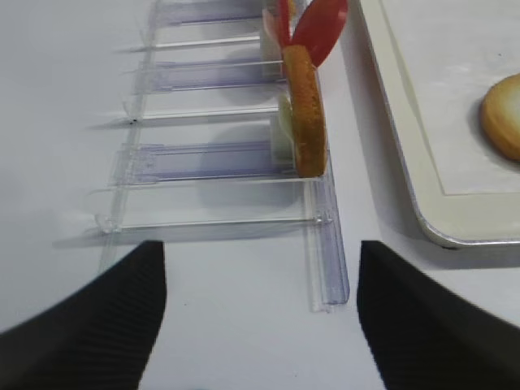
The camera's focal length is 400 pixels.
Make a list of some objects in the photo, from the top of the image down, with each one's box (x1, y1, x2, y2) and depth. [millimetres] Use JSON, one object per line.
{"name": "red plastic object", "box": [290, 0, 348, 67], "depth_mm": 360}
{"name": "beige tray", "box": [359, 0, 520, 247], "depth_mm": 301}
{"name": "round brown bread", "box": [283, 46, 327, 177], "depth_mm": 261}
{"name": "round brown bread", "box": [480, 74, 520, 161], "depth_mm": 335}

